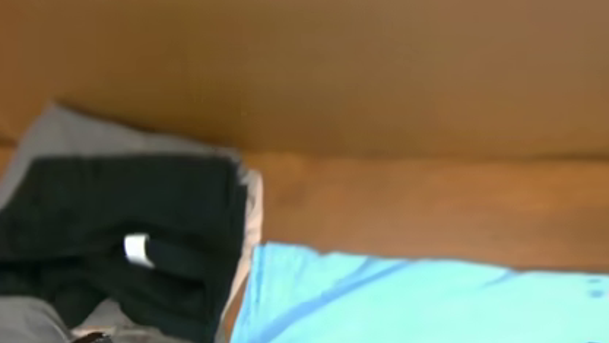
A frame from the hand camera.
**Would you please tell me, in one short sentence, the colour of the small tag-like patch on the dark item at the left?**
The small patch is white.

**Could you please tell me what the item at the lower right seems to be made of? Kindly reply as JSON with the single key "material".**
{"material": "fabric"}

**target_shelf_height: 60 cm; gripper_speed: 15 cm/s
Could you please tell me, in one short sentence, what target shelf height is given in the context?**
The target shelf height is given as 60 cm.

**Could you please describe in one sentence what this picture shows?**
The picture shows a dark folded fabric item with grey material around it on the left and a light blue piece of fabric at the lower right, on a brown wood-like surface.

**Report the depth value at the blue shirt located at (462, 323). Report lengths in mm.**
534

